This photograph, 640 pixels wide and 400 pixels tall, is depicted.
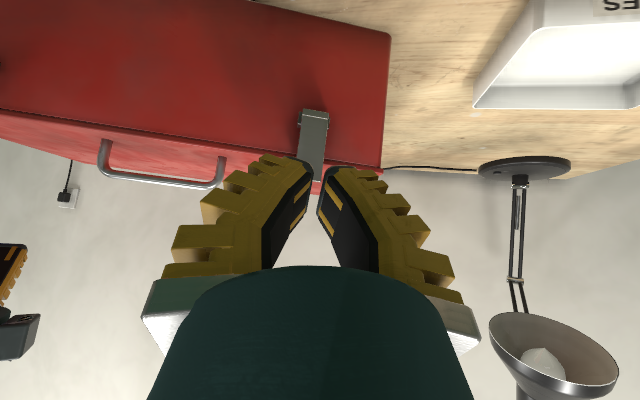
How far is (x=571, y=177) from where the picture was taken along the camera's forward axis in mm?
606

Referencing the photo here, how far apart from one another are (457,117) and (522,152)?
0.739ft

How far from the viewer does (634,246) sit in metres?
0.592

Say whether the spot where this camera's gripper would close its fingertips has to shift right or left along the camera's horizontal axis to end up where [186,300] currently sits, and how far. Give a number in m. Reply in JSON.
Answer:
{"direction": "left", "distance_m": 0.026}

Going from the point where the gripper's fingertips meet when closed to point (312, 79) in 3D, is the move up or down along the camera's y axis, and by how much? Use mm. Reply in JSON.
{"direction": "up", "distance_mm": 111}

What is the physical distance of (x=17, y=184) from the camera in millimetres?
1059

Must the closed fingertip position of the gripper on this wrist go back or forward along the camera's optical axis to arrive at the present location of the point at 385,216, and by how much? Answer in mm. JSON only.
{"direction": "back", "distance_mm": 28}

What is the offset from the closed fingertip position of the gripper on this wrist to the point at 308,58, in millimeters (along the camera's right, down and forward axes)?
(-8, -131, 103)

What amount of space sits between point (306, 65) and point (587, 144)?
0.531 meters

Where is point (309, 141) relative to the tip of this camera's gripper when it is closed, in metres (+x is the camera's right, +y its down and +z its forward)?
(-0.006, -0.047, 0.073)

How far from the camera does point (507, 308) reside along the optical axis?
62.7 centimetres

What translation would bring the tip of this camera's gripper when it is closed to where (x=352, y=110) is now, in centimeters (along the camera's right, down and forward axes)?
(3.3, -8.3, 10.4)

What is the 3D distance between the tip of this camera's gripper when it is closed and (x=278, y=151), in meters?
0.106

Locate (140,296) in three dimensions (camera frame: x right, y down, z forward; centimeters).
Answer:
(-64.8, 34.8, 85.4)

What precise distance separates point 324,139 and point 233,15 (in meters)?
0.146

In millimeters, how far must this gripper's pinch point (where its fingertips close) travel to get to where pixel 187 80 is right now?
173

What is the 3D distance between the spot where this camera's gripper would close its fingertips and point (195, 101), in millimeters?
158

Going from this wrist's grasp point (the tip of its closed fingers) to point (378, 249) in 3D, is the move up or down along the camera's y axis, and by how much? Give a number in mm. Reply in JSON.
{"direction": "down", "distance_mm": 17}

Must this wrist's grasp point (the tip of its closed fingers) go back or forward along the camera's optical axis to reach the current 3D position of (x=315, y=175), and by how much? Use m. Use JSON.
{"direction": "forward", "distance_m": 0.071}

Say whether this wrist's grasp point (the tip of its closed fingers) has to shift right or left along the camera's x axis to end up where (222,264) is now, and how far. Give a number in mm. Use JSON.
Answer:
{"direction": "left", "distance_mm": 23}
